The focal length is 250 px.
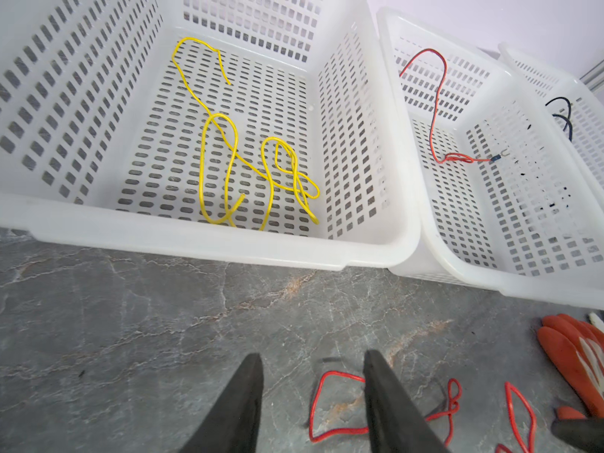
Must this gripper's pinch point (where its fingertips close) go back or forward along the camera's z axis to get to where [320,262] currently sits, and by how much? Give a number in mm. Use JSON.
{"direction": "forward", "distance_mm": 45}

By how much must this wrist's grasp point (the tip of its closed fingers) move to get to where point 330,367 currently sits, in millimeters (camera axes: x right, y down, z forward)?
(23, 64, 126)

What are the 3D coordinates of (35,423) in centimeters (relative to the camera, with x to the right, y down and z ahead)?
(-15.7, 10.8, 15.6)

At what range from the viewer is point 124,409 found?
6.70 inches

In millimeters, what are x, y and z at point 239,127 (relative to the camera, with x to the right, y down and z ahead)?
(-70, -106, 290)

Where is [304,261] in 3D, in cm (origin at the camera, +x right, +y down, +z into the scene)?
(0.2, 1.8, 13.8)

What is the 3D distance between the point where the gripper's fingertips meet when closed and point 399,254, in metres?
0.09

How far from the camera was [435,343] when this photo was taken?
0.859 ft

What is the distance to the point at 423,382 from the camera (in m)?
0.24

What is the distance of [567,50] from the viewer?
0.51 meters

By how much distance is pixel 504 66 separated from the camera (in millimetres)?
380

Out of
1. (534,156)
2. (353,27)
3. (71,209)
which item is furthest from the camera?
(534,156)

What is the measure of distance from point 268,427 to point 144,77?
32.4cm

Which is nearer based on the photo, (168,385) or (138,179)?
(168,385)

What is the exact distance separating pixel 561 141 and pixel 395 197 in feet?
1.03

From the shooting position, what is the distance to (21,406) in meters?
0.16

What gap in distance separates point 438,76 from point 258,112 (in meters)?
0.29

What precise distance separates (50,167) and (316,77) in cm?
31.2

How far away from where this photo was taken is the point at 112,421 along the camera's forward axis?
0.545 feet

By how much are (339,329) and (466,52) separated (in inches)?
15.98

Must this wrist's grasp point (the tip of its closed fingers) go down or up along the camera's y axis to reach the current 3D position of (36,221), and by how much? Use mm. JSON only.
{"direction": "up", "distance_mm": 52}

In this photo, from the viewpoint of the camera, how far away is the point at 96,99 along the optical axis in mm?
204

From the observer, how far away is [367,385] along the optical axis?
0.303ft

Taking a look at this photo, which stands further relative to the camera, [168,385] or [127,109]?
[127,109]

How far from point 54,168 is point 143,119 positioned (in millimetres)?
105

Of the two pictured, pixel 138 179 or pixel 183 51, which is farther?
pixel 183 51

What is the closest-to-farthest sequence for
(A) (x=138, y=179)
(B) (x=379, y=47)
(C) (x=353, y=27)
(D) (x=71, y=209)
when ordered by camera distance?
1. (D) (x=71, y=209)
2. (A) (x=138, y=179)
3. (B) (x=379, y=47)
4. (C) (x=353, y=27)
